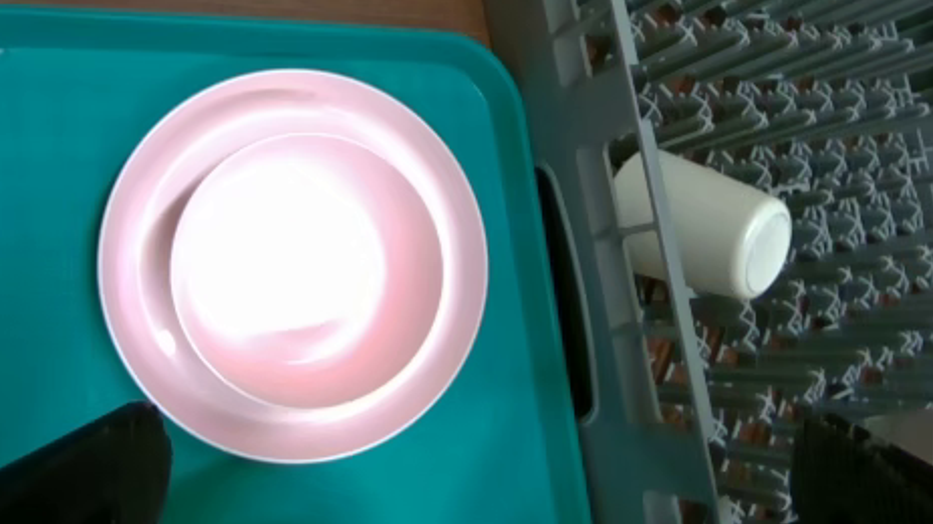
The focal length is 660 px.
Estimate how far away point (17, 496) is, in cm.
6.6
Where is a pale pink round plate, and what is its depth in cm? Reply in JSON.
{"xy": [295, 305], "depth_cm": 31.7}
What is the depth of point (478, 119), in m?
0.396
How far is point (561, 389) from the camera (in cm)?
38.5
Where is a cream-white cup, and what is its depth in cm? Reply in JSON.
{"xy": [730, 218], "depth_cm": 33.3}
